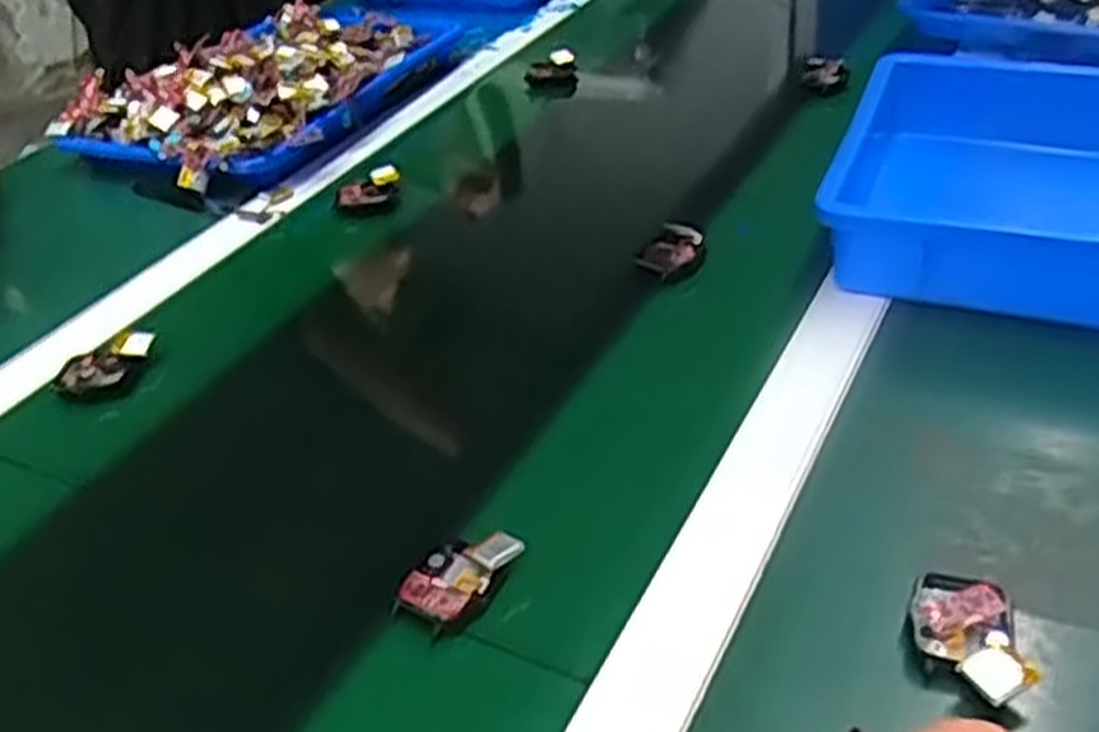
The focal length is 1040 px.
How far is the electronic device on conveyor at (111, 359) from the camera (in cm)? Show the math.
Edge pixels: (56, 391), (156, 338)
Real span ~ 6.9 cm
Span in the image = sqrt((156 - 56)**2 + (391 - 338)**2) = 113 px
Depth = focal length * real span / span in the image = 1040 * 6.9 / 113 = 63.5 cm
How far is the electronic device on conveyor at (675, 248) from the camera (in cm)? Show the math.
Edge pixels: (698, 228), (652, 275)
Real span ~ 4.3 cm
Span in the image = sqrt((698 - 652)**2 + (275 - 228)**2) = 66 px
Depth = focal length * real span / span in the image = 1040 * 4.3 / 66 = 67.8 cm
